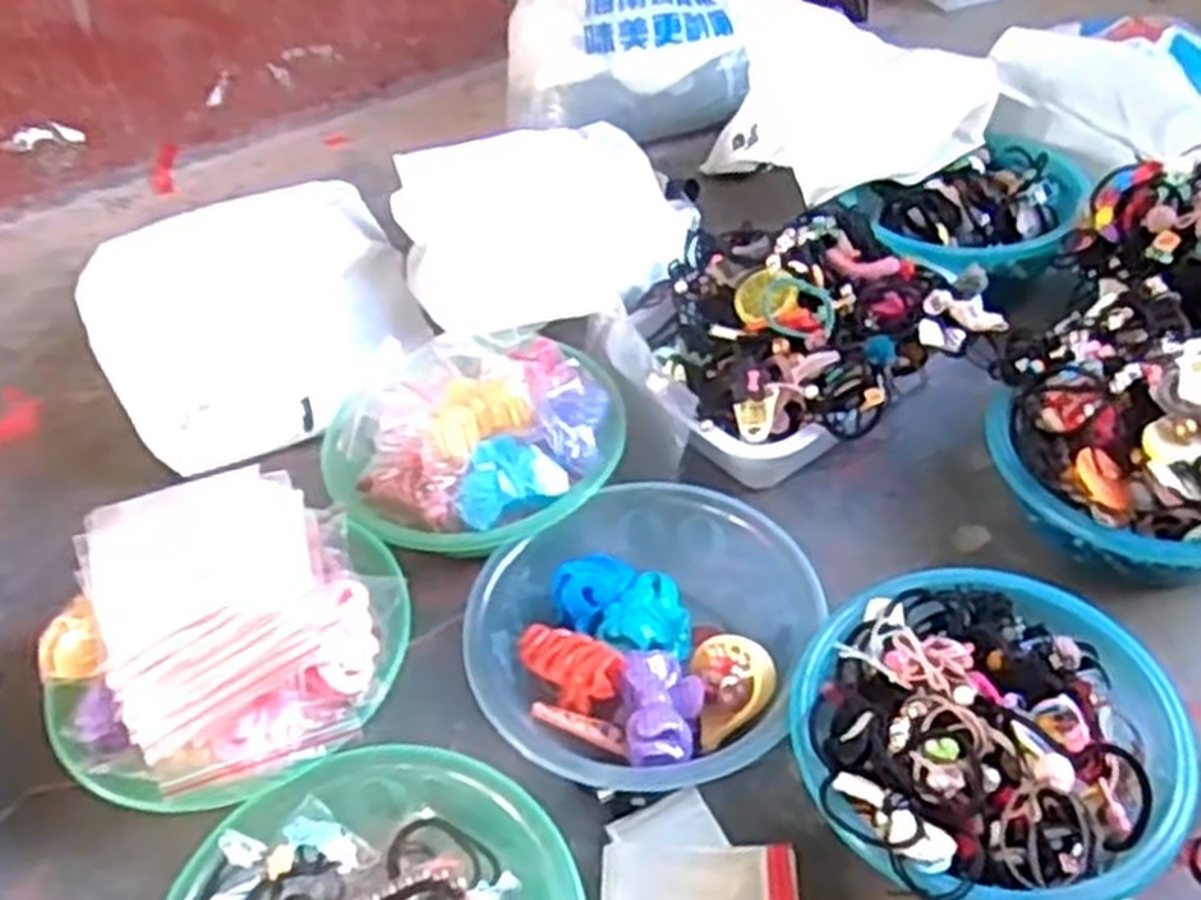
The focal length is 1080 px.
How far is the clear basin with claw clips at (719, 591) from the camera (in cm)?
75.0
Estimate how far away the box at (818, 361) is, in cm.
90.7
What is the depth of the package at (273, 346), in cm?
103.2
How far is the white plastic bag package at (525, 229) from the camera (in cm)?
105.6
